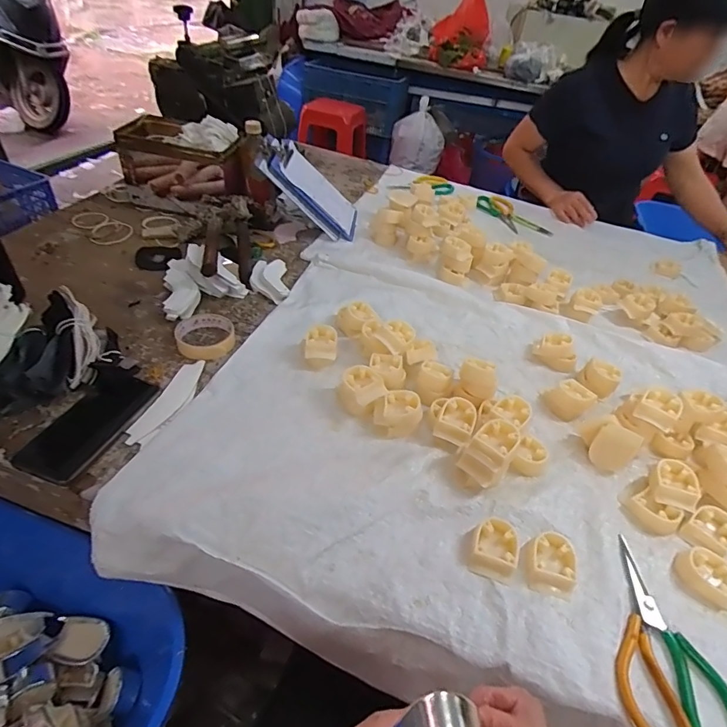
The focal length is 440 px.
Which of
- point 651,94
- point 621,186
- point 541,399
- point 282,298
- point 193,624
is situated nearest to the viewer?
point 541,399

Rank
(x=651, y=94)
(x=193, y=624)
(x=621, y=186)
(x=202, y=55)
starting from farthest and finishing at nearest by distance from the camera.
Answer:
(x=621, y=186), (x=651, y=94), (x=202, y=55), (x=193, y=624)

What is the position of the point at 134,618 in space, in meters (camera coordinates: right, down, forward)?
(-0.281, 0.314, 0.545)

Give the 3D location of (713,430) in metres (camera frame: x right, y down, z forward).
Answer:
(0.488, 0.093, 0.618)

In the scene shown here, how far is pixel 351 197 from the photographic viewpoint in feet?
3.89

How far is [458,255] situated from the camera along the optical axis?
0.88 meters

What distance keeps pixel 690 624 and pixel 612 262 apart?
35.69 inches

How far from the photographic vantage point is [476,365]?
0.62 m

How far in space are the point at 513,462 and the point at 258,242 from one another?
0.64 meters

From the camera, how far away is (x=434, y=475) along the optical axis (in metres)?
0.54

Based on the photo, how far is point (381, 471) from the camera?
52.9cm

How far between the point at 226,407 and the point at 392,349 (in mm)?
247

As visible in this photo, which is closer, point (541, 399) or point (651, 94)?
point (541, 399)

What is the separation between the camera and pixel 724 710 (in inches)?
15.38

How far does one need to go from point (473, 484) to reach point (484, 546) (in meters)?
0.08

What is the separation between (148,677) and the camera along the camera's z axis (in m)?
0.52

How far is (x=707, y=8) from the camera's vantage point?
3.277ft

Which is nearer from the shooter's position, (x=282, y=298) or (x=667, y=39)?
(x=282, y=298)

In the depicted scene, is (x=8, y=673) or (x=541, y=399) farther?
(x=541, y=399)

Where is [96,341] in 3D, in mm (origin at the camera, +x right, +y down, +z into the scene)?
(-354, -29, 586)

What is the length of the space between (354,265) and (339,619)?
62.1 cm

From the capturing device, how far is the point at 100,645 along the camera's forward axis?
0.52 metres

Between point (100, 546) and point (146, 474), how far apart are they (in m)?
0.08
